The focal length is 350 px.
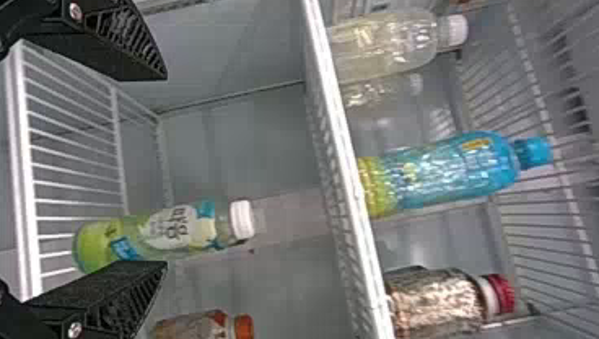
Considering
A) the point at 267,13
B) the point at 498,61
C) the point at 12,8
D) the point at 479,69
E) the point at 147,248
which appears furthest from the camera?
the point at 479,69

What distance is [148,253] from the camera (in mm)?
352

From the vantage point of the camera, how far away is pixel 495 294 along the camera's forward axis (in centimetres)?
33.4

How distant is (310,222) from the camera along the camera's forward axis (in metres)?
0.62

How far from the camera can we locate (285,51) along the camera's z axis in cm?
51.7

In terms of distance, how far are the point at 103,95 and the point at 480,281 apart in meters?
0.51

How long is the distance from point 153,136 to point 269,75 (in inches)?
9.61

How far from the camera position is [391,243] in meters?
0.64

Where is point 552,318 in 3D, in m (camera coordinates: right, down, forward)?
(0.382, 0.226, 0.540)

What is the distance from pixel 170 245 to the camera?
34.7cm

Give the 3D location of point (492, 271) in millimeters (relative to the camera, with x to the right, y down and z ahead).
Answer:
(336, 178, 622)

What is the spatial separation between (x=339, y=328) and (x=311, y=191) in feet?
0.80

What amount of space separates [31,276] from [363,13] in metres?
0.46

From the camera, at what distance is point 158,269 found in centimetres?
16.8

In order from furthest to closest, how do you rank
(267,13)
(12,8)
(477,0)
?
(477,0) > (267,13) > (12,8)

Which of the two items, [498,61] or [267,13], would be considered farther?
[498,61]

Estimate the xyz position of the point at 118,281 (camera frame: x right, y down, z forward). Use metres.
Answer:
(-0.077, 0.047, 0.147)

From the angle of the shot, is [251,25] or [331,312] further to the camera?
[331,312]

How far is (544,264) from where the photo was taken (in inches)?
22.63

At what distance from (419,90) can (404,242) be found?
0.907ft

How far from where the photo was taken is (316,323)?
625 mm

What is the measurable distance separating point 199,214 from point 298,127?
34.8 centimetres

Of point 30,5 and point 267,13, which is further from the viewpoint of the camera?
point 267,13
